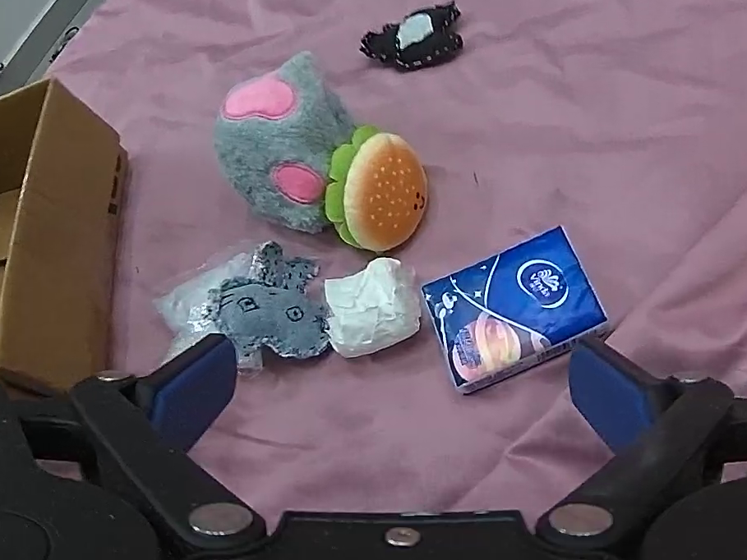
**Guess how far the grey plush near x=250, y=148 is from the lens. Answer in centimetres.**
30.3

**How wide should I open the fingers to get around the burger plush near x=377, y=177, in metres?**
0.051

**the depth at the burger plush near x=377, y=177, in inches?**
11.7

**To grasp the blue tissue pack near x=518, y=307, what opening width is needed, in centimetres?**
7.0

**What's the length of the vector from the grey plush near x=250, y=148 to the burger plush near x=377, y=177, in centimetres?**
6.7

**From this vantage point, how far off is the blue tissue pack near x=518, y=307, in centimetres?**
25.8

